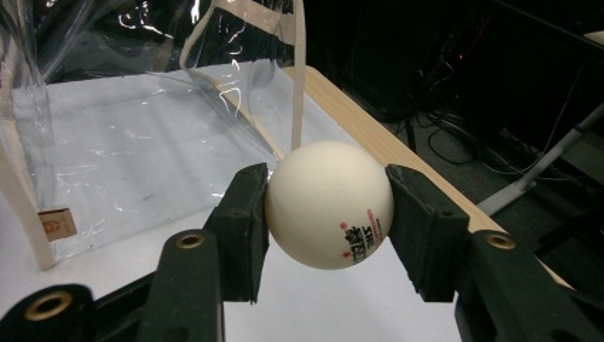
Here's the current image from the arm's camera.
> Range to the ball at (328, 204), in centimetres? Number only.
8.2
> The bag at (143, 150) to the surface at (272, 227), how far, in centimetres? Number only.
31.2
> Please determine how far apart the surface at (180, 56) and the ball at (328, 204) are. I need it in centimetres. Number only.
40.0
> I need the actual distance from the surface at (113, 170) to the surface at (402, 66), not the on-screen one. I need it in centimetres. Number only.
141.9
